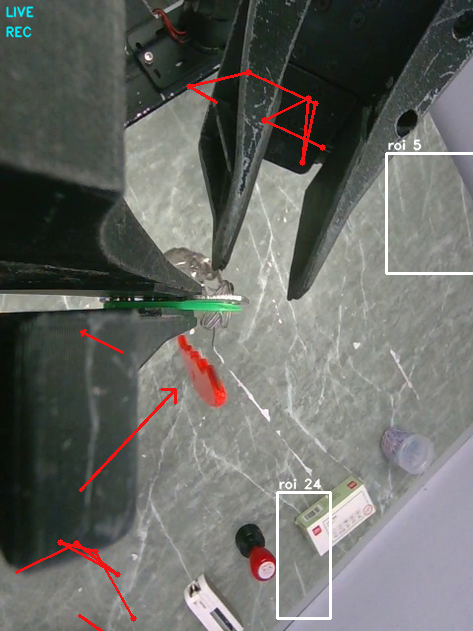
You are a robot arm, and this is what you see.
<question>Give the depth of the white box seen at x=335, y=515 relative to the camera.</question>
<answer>57.1 cm</answer>
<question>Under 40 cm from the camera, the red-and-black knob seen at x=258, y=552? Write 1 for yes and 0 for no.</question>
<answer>0</answer>
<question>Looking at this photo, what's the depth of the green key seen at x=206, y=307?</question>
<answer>13.3 cm</answer>
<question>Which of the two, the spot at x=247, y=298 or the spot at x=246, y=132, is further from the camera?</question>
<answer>the spot at x=247, y=298</answer>
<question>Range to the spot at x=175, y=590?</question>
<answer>54.2 cm</answer>
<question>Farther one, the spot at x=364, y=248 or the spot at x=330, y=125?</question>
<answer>the spot at x=364, y=248</answer>
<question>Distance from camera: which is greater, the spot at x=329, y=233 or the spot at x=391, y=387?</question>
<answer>the spot at x=391, y=387</answer>
